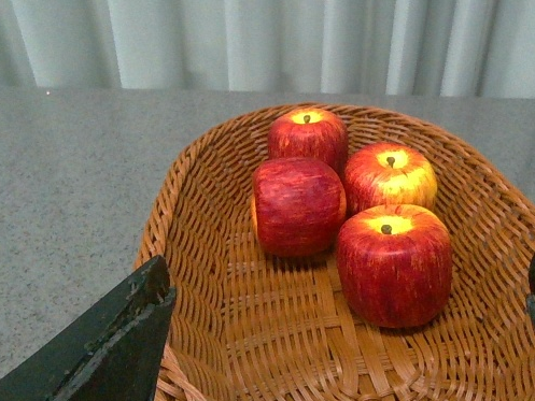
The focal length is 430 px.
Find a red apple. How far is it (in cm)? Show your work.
Location: (308, 131)
Edge pixels: (270, 127), (347, 146)
Size in pixels = √((347 - 270)² + (146 - 127)²) = 79 px
True size ≈ 6.5 cm
Distance from the camera = focal length × true size / size in pixels = 430 × 6.5 / 79 = 35.4 cm
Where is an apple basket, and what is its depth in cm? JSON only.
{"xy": [267, 343], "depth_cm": 24.6}
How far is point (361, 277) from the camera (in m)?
0.238
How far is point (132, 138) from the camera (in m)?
0.504
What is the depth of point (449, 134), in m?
0.368
